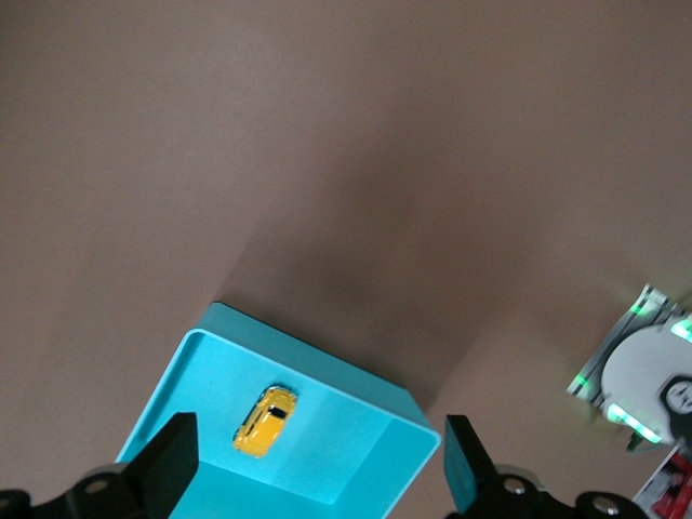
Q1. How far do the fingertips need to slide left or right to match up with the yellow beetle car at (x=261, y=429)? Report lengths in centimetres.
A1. 10.3 cm to the left, more or less.

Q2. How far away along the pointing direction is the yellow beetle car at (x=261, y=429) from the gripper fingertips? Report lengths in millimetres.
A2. 354 mm from the fingertips.

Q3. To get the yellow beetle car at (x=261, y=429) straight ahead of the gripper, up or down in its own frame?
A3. Shift down.

